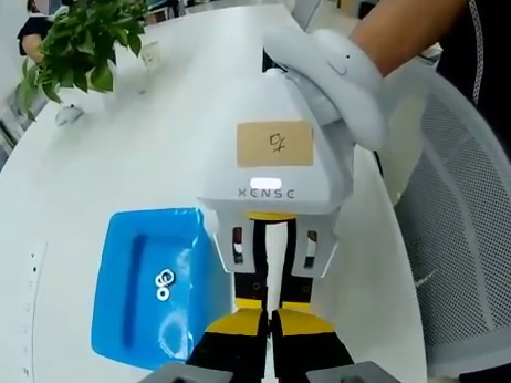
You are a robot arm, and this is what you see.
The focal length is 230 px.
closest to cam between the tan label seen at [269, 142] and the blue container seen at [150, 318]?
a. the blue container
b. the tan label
b
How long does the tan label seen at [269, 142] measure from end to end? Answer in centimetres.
2.5 centimetres
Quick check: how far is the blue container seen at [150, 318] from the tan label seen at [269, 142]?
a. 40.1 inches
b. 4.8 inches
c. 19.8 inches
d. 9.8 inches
d
